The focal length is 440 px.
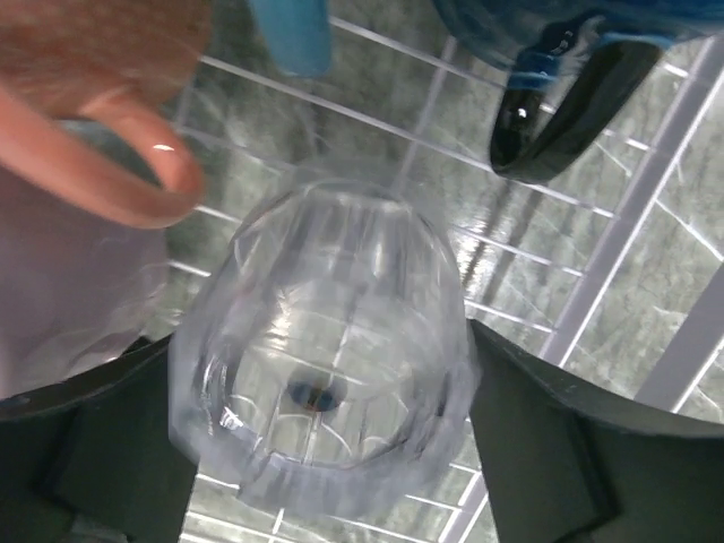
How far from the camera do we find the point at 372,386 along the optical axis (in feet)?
0.375

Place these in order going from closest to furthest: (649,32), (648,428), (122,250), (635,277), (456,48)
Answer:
(648,428), (649,32), (122,250), (456,48), (635,277)

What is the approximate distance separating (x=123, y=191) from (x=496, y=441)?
0.111m

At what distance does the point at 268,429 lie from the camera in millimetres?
111

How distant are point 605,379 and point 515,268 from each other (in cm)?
8.8

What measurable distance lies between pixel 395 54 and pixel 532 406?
16.1cm

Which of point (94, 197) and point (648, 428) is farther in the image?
point (94, 197)

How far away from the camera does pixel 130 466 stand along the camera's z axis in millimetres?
89

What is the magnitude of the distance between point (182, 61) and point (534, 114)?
0.365 feet

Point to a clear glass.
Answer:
[328, 350]

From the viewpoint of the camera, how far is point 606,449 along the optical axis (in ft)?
0.203

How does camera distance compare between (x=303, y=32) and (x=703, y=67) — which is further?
(x=703, y=67)

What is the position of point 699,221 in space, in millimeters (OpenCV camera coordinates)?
(166, -26, 214)

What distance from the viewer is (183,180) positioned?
133 mm

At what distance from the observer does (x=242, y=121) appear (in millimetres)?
203

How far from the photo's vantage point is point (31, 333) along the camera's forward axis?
10.8 centimetres

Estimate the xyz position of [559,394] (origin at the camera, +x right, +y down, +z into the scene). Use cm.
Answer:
(3.8, 2.3, 8.3)

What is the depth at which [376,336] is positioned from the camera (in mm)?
113
